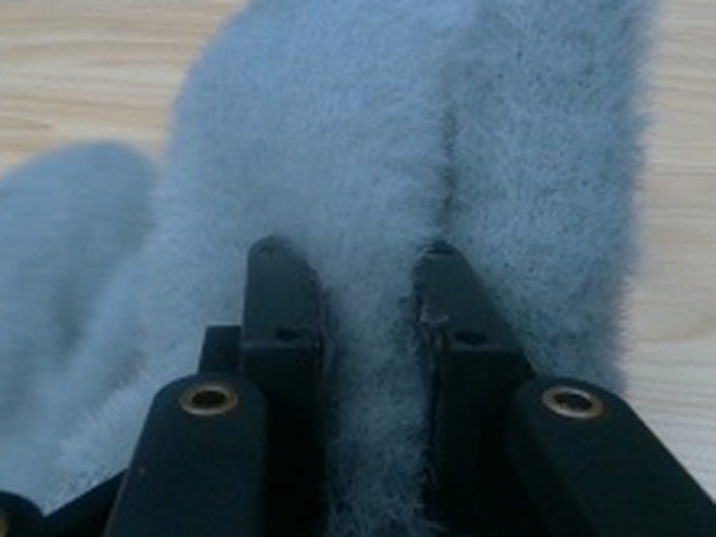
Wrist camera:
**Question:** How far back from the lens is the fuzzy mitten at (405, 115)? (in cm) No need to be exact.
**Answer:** Approx. 12 centimetres.

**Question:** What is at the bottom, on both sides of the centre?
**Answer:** Those are the black fingers of the gripper, with brass-coloured rings at their joints.

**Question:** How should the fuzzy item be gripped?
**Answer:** Pinch a fold of the soft material firmly enough that it doesn't slip, and lift it gently without tugging.

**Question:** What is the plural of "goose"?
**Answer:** Geese

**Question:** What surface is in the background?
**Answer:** It is a pale surface with a wood grain pattern.

